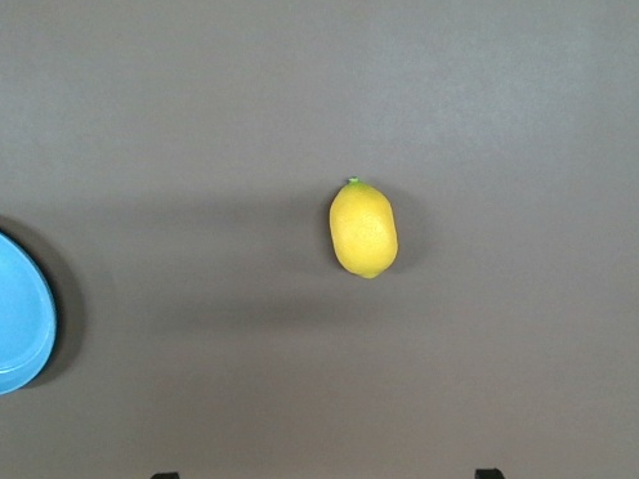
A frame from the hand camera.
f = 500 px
(1) Let me know whether the lemon at pixel <363, 232> exceeds 2.7 cm in width.
Solution: Yes
(2) Please, the length of the lemon at pixel <363, 232>, in cm?
Solution: ~9.5 cm
(3) Is the lemon at pixel <363, 232> nearer to the camera than the blue plate at pixel <0, 299>, or the other way round?
Solution: The lemon
